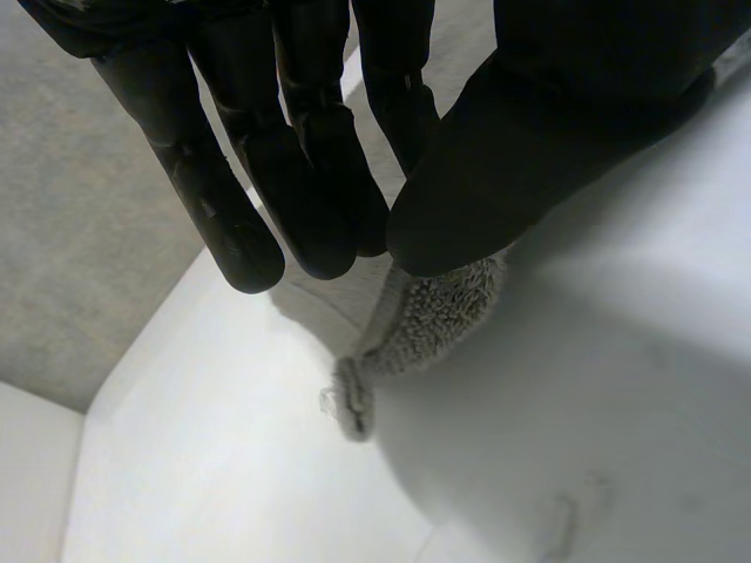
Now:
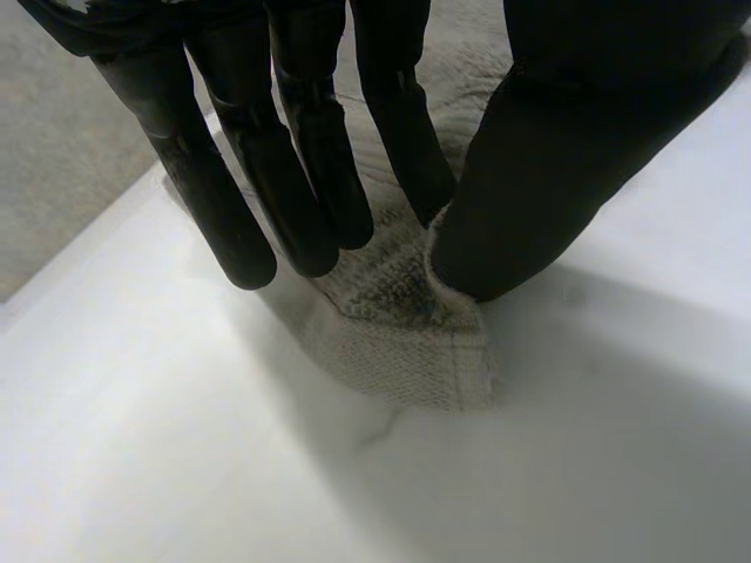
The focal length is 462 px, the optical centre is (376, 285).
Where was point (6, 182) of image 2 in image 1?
[101, 260]
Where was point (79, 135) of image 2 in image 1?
[156, 205]
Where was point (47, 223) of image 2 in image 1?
[139, 291]
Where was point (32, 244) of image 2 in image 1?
[128, 312]
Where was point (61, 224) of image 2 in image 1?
[151, 290]
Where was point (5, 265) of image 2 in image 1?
[108, 335]
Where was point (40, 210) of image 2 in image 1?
[131, 280]
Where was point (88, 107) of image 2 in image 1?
[161, 178]
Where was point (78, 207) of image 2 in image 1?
[163, 271]
